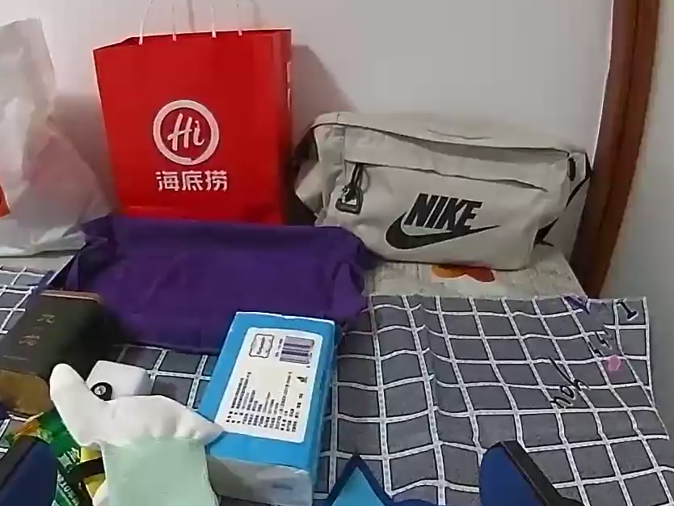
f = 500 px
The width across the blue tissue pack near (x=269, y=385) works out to 9 centimeters.
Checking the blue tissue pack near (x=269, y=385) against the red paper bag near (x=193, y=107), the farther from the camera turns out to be the red paper bag.
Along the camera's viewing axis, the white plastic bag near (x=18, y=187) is 57 centimeters out.
